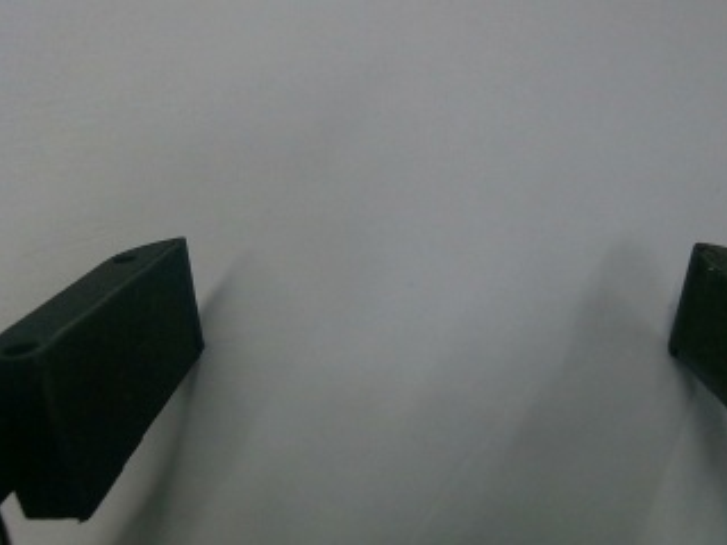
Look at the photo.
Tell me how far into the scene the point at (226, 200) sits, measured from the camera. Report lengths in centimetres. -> 11.5 centimetres
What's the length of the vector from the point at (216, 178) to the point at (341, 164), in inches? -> 1.1 inches
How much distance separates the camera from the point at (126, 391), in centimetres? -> 7.1 centimetres
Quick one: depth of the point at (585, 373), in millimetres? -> 95 millimetres
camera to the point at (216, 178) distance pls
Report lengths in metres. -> 0.118 metres
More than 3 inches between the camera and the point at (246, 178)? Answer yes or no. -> Yes
